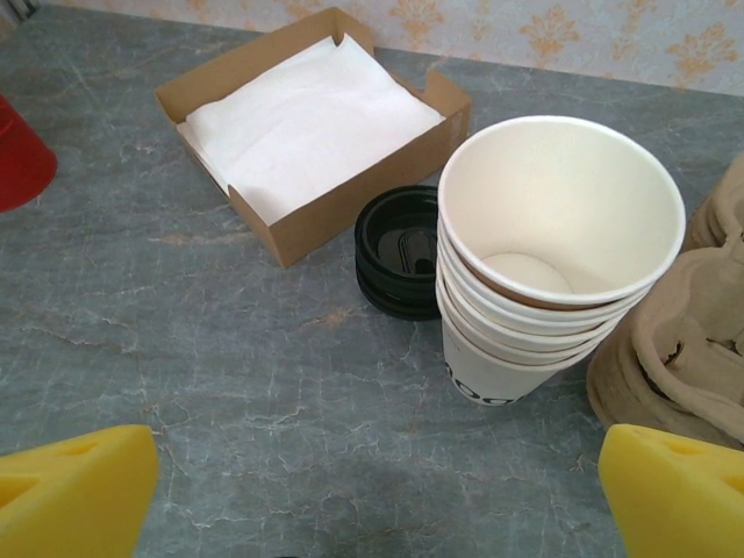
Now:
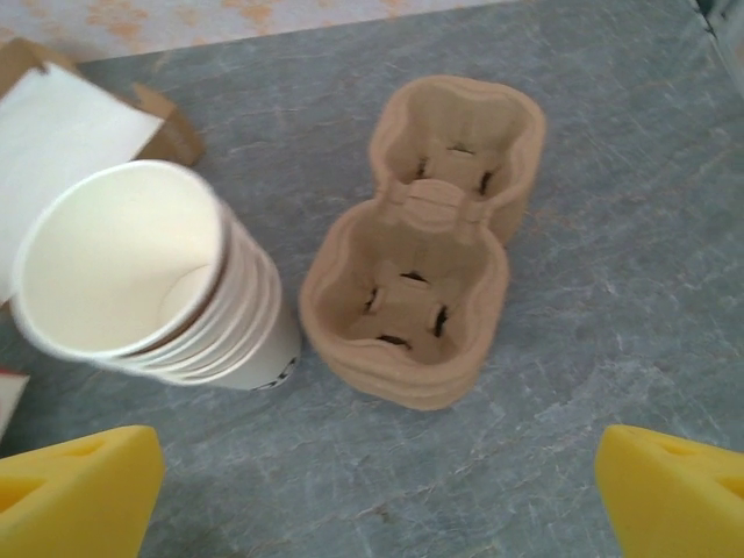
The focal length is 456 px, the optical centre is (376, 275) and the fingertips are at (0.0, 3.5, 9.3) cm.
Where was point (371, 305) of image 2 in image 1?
[675, 358]
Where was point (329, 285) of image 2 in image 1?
[666, 319]
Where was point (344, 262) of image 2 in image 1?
[684, 302]
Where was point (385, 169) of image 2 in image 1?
[736, 222]
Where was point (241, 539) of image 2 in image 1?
[425, 555]
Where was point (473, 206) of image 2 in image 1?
out of view
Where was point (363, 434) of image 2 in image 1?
[586, 496]
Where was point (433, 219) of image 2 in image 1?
out of view
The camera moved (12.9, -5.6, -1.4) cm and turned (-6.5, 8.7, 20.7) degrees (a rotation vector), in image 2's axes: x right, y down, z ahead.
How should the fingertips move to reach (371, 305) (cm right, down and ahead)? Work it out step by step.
In image 1: (675, 358)
Lens distortion: small
Without the rotation = (675, 358) rotated by (6.5, -8.7, -20.7) degrees = (585, 212)
Shift in x = 585 - 371 = 214 px
Pixels from centre = 585 - 376 = 209 px
Depth = (focal length · move right - pixels from centre · move ahead) / shift = (456 · 12.9 - 209 · (-1.4)) / 214 = (5882.4 - (-292.6)) / 214 = 6175 / 214 = 28.9 cm
Right of the camera = (x - centre x) · depth / focal length = (371 - 376) · 28.9 / 456 = -0.3 cm
Down from the camera = (y - centre y) · depth / focal length = (305 - 275) · 28.9 / 456 = 1.9 cm
From the fingertips = (right, down, depth) - fingertips = (-0.3, 1.9, 28.9) - (0.0, 3.5, 9.3) = (-0.3, -1.6, 19.6) cm
Between the fingers? no
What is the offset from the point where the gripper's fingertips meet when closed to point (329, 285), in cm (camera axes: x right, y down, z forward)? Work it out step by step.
In image 1: (666, 319)
Lens distortion: small
Without the rotation = (666, 319) rotated by (6.5, -8.7, -20.7) degrees = (568, 181)
Shift in x = 568 - 329 = 239 px
Pixels from centre = 568 - 376 = 192 px
Depth = (focal length · move right - pixels from centre · move ahead) / shift = (456 · 12.9 - 192 · (-1.4)) / 239 = (5882.4 - (-268.8)) / 239 = 6151.2 / 239 = 25.7 cm
Right of the camera = (x - centre x) · depth / focal length = (329 - 376) · 25.7 / 456 = -2.6 cm
Down from the camera = (y - centre y) · depth / focal length = (285 - 275) · 25.7 / 456 = 0.6 cm
From the fingertips = (right, down, depth) - fingertips = (-2.6, 0.6, 25.7) - (0.0, 3.5, 9.3) = (-2.6, -2.9, 16.4) cm
Between the fingers? no
